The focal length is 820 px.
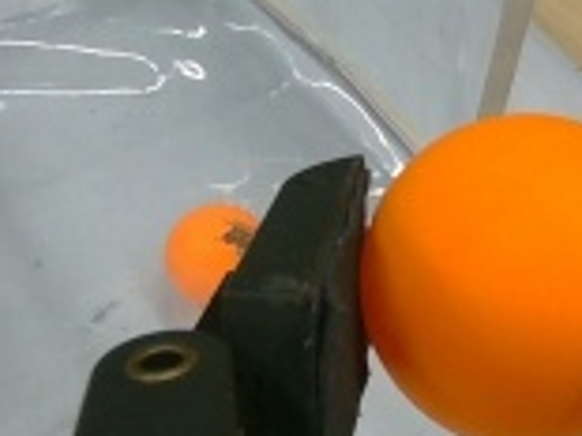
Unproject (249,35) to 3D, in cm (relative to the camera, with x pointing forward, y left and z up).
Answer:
(42.3, 2.0, 9.3)

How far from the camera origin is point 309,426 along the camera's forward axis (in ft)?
0.24

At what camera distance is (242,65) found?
41.2 cm

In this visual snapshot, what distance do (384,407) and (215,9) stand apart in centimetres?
22.7

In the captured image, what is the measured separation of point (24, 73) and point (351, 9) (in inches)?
6.32

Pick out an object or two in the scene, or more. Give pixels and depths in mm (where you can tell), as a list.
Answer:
- small ball [212, 246]: 314 mm
- orange ball [531, 280]

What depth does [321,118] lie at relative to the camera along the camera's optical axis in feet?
1.29

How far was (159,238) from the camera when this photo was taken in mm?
360

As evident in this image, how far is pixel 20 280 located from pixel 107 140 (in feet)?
0.24

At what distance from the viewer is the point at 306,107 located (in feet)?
1.31

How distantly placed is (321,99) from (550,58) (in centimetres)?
12.8

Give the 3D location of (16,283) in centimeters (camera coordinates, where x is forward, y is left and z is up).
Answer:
(35.0, 10.5, -2.5)

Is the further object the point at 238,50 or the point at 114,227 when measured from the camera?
the point at 238,50

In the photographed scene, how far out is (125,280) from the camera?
0.35 meters

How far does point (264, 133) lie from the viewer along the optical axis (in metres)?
0.39

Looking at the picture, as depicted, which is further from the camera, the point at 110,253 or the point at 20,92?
the point at 20,92

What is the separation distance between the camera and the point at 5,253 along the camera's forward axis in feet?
1.18

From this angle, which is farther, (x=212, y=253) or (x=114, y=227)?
(x=114, y=227)
